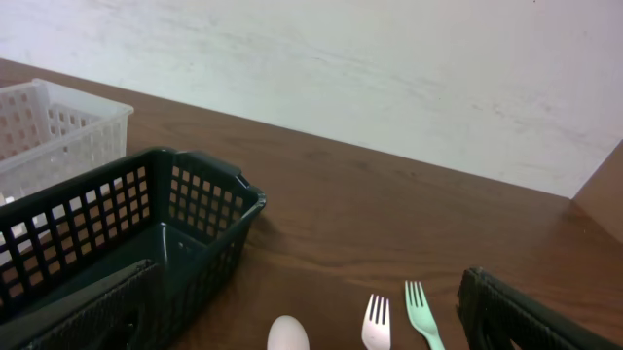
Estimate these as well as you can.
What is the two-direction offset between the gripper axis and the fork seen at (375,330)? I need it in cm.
5.9 centimeters right, 17.2 centimeters down.

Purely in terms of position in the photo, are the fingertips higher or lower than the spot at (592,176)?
Lower.

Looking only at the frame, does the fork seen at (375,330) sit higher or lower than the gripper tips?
Lower.

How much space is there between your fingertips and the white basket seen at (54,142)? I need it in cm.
Around 28.1 centimeters.

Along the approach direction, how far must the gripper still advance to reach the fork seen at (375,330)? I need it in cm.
Around 12.6 centimeters.

